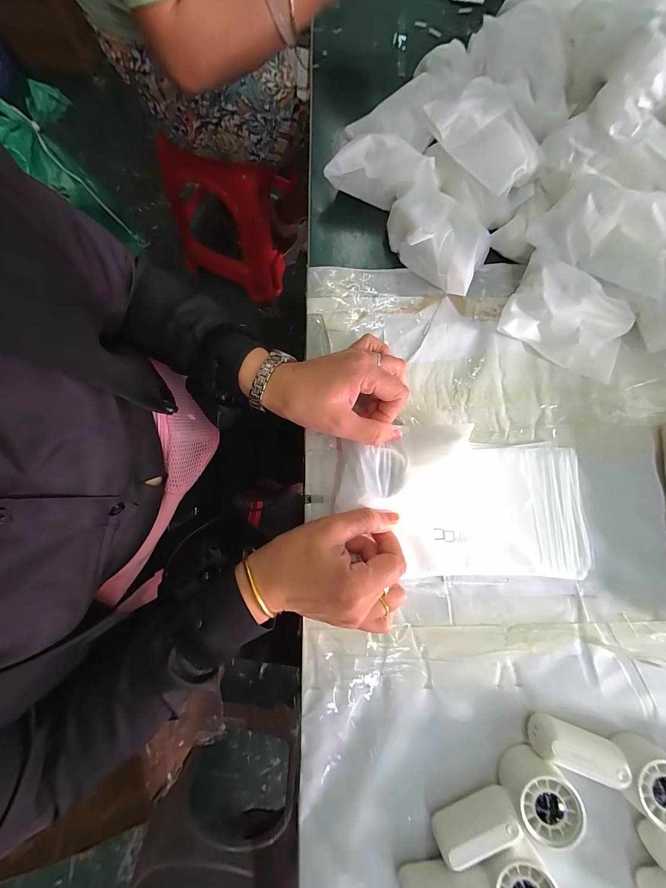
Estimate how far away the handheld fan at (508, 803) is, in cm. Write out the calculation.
Endpoints: (451, 869), (561, 773)
Actual size ~ 11.5 cm
Size in the image = sqrt((561 - 451)**2 + (869 - 773)**2) = 146 px
Focal length ~ 330 px
Depth = focal length * actual size / size in the image = 330 * 11.5 / 146 = 26.0 cm
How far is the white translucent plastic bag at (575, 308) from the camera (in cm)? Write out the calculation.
Endpoints: (510, 296), (618, 353)
Actual size ~ 12.4 cm
Size in the image = sqrt((618 - 510)**2 + (353 - 296)**2) = 122 px
Depth = focal length * actual size / size in the image = 330 * 12.4 / 122 = 33.5 cm
